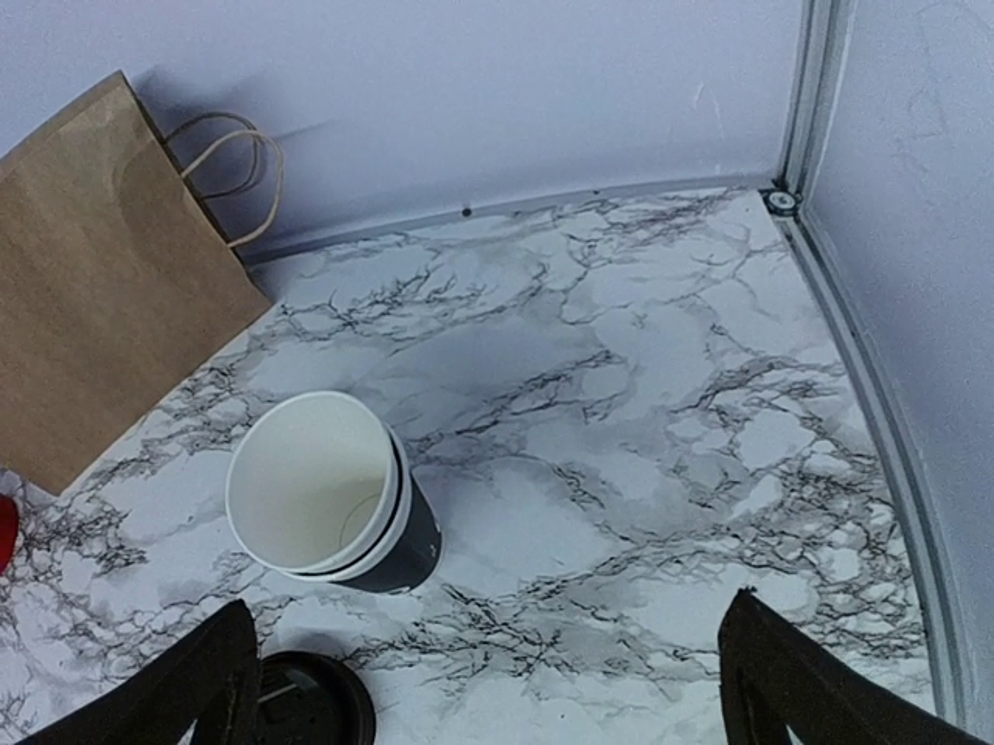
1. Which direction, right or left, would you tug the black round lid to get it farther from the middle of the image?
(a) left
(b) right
a
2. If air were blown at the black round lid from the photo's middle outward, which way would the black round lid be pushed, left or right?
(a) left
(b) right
a
